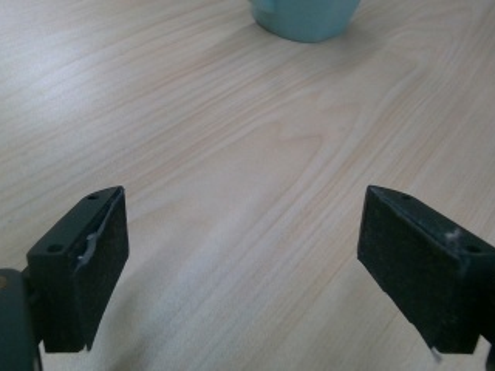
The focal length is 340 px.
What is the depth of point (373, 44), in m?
0.238
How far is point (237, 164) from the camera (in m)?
0.160
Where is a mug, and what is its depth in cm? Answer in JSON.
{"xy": [307, 20], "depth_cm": 21.5}
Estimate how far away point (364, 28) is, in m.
0.249
